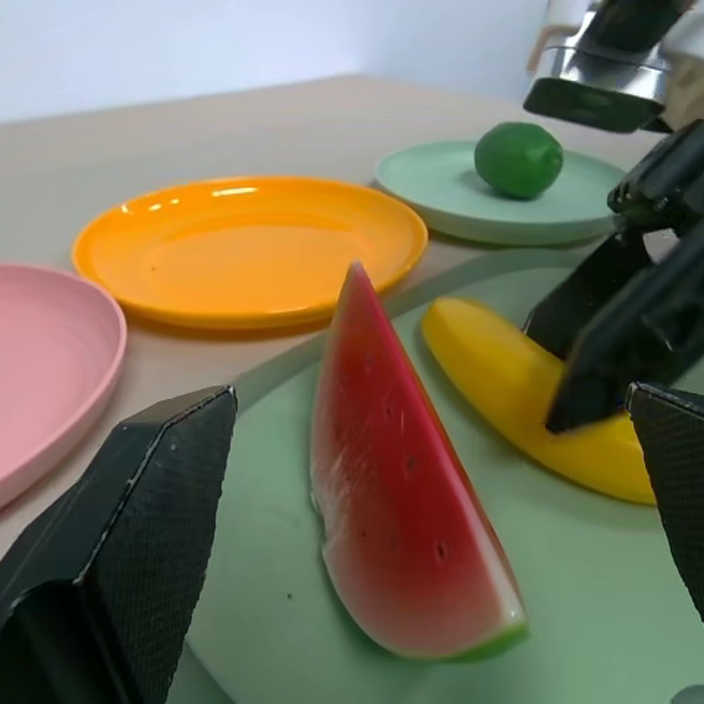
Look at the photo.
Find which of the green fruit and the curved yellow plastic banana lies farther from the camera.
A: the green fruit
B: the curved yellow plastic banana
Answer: A
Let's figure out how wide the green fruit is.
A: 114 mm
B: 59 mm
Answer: B
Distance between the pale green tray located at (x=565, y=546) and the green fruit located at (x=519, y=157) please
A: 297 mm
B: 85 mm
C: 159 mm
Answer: A
